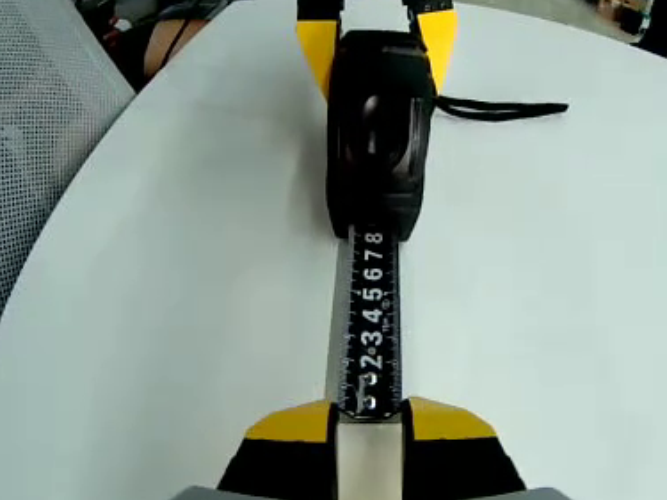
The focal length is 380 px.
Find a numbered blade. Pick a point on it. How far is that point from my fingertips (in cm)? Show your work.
Where the fingertips would meet: pixel (385, 396), depth: about 12.5 cm
Numbered blade: pixel (370, 363), depth: about 13.4 cm
Ahead = object depth - fingertip depth = 13.4 - 12.5 = 0.9 cm
Right of the fingertips: about -0.5 cm
Down from the fingertips: about -1.0 cm
Distance = sqrt(ahead^2 + right^2 + down^2) = sqrt(0.9^2 + (-0.5)^2 + (-1.0)^2) = 1.4 cm
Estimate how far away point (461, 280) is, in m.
0.18
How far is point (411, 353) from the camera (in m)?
0.15
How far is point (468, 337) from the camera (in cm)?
15.7
